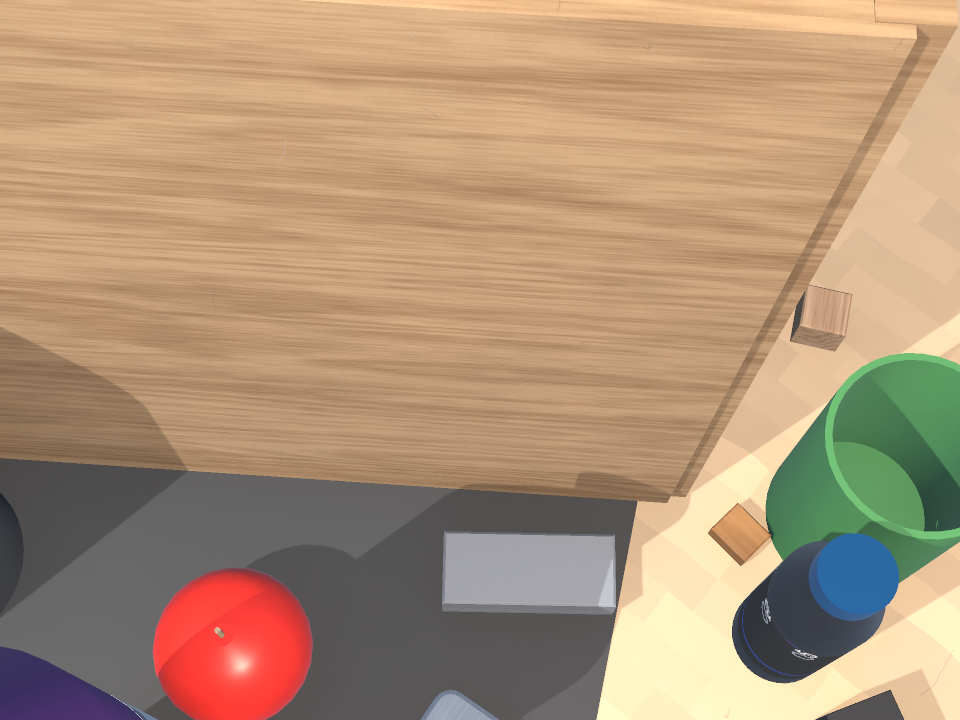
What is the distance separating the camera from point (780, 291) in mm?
415

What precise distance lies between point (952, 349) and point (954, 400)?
114 millimetres

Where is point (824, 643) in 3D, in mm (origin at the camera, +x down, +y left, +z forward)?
(109, -133, 528)

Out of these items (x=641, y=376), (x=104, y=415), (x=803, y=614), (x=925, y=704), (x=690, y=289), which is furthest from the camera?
(x=925, y=704)

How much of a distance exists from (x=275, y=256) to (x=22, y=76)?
106 millimetres

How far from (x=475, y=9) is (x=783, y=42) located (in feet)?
0.22

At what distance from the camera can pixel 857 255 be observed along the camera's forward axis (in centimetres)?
69.4

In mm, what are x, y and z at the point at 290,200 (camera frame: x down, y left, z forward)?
(-44, 52, 380)

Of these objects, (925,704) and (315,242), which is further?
(925,704)

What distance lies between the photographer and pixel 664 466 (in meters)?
0.59

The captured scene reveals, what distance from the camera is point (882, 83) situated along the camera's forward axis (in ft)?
1.01

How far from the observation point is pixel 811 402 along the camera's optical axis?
666 millimetres

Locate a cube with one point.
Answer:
[821,318]

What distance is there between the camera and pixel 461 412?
0.54 metres

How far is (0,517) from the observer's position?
23.92 inches

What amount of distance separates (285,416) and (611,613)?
178 millimetres

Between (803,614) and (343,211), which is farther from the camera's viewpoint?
(803,614)

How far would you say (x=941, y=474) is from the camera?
61.5cm
